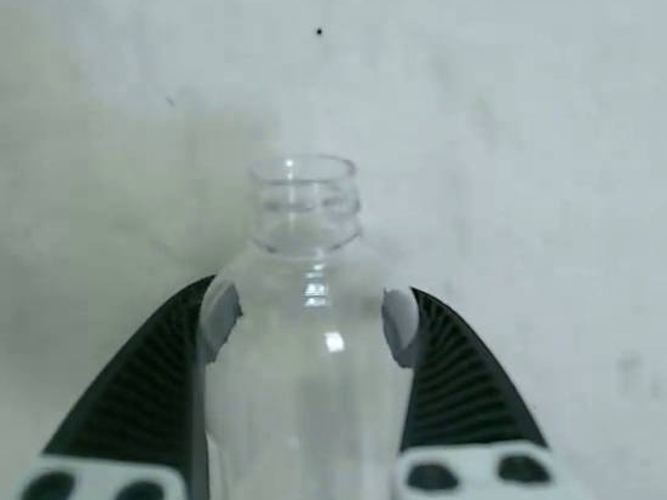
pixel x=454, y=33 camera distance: 125 mm
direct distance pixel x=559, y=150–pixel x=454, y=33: 39 mm
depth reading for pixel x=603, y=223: 140 mm
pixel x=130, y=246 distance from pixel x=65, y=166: 23 mm
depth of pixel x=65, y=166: 126 mm
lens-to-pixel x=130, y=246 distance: 133 mm
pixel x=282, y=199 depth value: 125 mm
